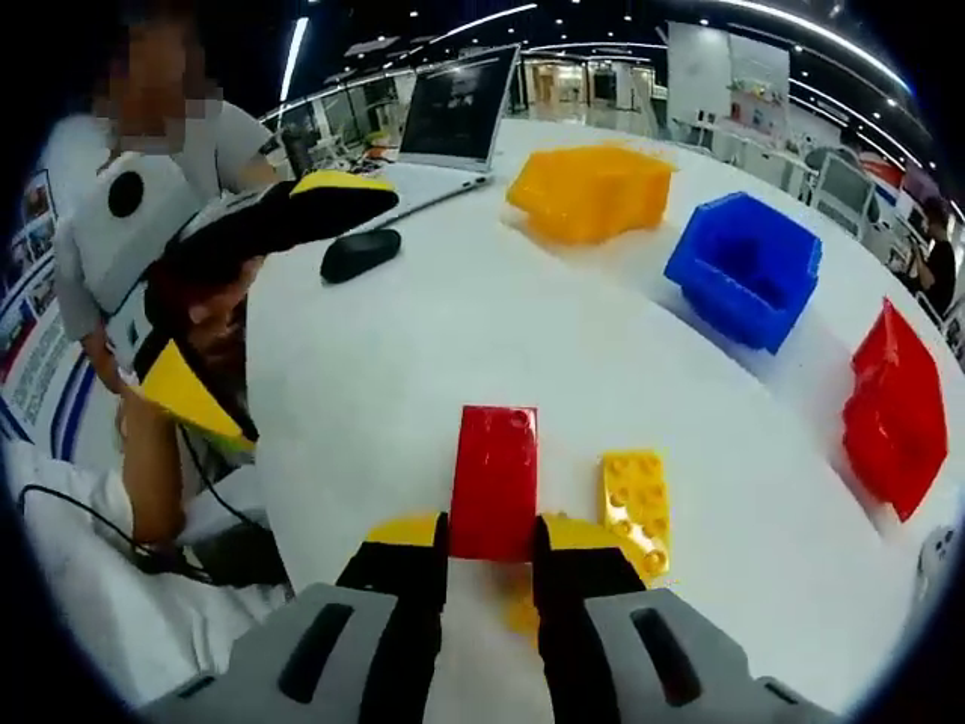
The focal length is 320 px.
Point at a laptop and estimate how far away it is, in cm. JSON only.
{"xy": [457, 106], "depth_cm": 43.2}
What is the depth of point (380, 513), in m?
0.16
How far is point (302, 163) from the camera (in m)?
0.73
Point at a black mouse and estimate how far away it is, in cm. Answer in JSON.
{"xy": [353, 255], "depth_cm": 30.3}
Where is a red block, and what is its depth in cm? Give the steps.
Position in the image: (493, 489)
Edge pixels: (453, 483), (535, 485)
Span in the image = √((535 - 453)² + (485 - 483)²) = 82 px
Actual span ≈ 2.9 cm
Depth = focal length · actual span / span in the image = 320 · 2.9 / 82 = 11.3 cm
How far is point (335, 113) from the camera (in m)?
3.43
